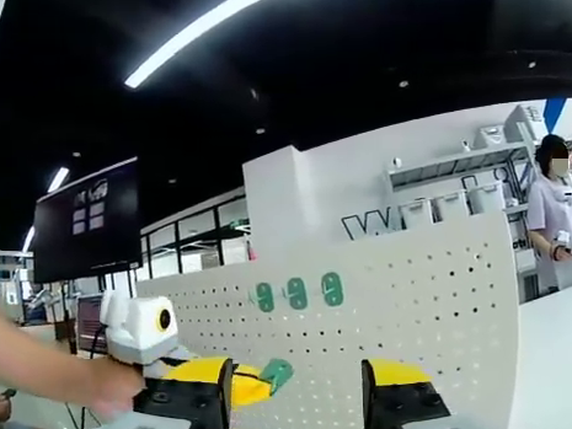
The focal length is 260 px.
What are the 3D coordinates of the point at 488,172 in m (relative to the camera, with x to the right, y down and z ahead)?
(2.240, -0.526, 2.232)

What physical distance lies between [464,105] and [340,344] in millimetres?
3211

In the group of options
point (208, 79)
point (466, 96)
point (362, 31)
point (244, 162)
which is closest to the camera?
point (362, 31)

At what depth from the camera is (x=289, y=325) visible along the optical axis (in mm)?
346

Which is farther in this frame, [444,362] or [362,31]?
[362,31]

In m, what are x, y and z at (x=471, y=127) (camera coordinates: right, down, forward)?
(2.092, -1.054, 2.303)

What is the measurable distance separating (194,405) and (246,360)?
0.362 m

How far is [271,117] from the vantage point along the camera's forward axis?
2795 millimetres

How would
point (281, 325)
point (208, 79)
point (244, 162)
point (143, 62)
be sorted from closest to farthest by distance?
point (281, 325) → point (143, 62) → point (208, 79) → point (244, 162)

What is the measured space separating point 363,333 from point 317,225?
8.872 feet

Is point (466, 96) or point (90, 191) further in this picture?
point (466, 96)

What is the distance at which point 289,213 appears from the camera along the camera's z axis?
2.938 metres

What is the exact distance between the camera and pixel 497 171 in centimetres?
218.4

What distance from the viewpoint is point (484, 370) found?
8.53 inches

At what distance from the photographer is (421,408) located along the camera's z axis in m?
0.052

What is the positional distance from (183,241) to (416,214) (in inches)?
155.93

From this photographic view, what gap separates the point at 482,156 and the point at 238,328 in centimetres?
261.6

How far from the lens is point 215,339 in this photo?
402 millimetres

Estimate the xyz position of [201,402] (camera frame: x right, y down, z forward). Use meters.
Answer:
(-0.026, 0.055, 0.060)

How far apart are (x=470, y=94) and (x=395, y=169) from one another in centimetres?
153.0

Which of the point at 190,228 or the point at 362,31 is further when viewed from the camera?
the point at 190,228

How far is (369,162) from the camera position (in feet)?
9.328

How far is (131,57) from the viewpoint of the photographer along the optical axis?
1.534 m
